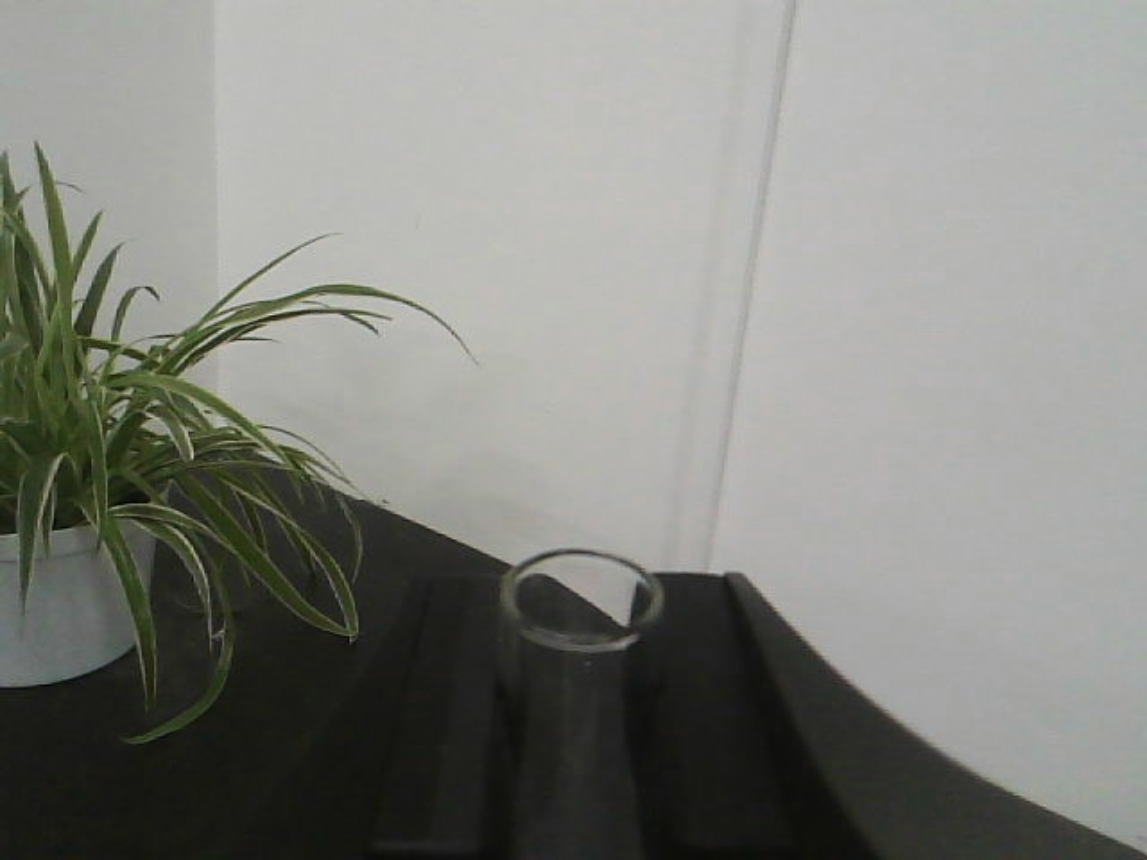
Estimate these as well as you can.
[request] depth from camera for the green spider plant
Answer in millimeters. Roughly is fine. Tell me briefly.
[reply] It's about 609 millimetres away.
